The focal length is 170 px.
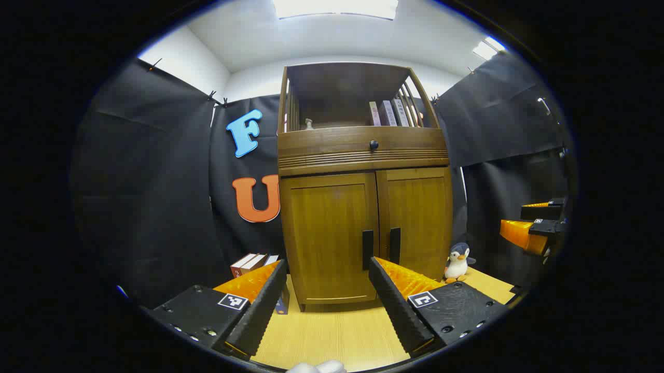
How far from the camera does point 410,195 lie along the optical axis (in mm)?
441

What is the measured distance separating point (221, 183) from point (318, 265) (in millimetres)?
788

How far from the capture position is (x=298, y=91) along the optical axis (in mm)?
658

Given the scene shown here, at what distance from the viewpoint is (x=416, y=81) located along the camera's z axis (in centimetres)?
46.8

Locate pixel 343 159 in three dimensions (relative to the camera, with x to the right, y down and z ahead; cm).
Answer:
(3.5, -9.2, 44.1)

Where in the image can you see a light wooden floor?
(332,331)

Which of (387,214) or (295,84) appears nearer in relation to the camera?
(387,214)

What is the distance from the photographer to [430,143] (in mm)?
439

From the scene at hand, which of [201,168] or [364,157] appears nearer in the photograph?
[364,157]

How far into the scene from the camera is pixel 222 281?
69.1 cm

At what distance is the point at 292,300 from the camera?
21.36 inches

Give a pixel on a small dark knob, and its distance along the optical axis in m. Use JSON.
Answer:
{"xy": [373, 144], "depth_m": 0.421}

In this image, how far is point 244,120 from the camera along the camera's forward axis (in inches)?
34.83

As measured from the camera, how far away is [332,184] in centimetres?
43.9

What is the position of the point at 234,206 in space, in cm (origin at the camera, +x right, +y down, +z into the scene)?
(-56.2, 11.6, 85.7)

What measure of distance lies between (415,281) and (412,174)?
41.2cm

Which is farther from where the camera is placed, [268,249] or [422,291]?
[268,249]

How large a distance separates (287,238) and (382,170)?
1.117ft

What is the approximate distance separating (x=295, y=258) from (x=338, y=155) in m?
0.36
